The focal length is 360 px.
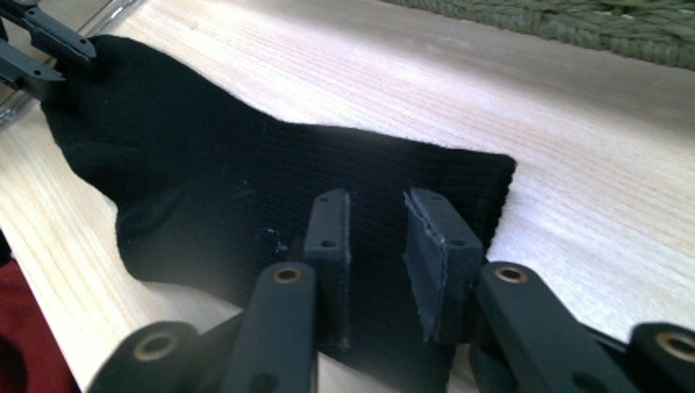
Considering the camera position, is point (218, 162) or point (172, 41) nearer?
point (218, 162)

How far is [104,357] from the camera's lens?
132 millimetres

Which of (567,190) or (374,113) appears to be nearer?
(567,190)

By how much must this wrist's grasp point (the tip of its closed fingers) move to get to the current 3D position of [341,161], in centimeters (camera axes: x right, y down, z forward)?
(-1.0, -1.8, 0.8)

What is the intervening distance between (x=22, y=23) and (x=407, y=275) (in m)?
0.256

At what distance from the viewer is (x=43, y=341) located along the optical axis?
0.222 m

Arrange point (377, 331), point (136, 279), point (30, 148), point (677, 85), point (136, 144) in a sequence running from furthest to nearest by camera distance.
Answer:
point (30, 148), point (136, 144), point (136, 279), point (677, 85), point (377, 331)

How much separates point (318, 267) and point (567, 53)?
119 mm

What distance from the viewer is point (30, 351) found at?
21.6 cm

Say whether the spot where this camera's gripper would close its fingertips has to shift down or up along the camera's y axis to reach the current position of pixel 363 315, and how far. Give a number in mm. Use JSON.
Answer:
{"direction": "down", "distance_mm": 24}

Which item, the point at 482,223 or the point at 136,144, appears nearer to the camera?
the point at 482,223

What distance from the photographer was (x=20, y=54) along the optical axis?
0.596 ft

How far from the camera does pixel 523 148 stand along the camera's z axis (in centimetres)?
11.5

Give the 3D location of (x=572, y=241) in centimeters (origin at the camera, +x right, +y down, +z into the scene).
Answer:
(6.3, 1.3, 9.9)

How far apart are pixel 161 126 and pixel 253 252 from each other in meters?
0.101

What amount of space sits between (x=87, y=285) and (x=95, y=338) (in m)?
0.025

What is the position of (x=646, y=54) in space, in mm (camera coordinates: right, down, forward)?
(95, -45, 112)

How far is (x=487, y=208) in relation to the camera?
0.314 feet

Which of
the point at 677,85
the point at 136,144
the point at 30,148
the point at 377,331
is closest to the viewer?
the point at 377,331

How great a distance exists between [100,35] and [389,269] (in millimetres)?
249

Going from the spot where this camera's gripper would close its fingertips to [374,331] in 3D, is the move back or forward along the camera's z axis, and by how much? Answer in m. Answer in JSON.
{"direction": "back", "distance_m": 0.025}

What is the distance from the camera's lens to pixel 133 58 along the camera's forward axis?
20.7 cm

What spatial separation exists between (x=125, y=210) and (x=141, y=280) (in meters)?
0.038

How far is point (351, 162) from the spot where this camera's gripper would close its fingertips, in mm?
19

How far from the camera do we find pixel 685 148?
0.100 m

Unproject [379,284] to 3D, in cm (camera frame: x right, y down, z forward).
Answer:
(0.8, 2.3, 9.1)

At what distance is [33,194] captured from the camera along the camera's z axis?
0.190 meters
